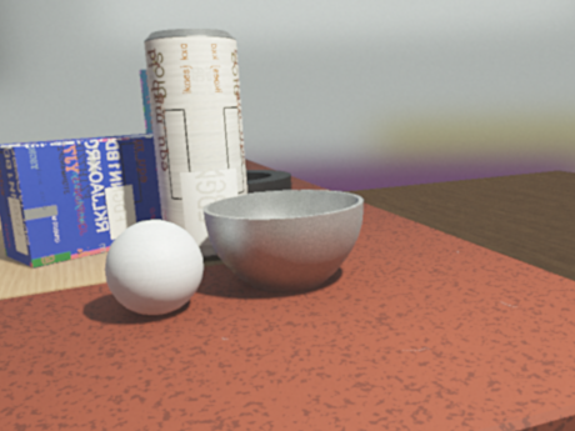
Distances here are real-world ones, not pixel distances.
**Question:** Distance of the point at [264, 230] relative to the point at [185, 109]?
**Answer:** 4 inches.

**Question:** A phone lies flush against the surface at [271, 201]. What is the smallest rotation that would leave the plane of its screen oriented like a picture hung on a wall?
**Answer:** 4 deg.

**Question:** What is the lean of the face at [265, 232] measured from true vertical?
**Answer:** 5 deg.

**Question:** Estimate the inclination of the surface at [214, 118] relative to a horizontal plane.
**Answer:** 90 deg.

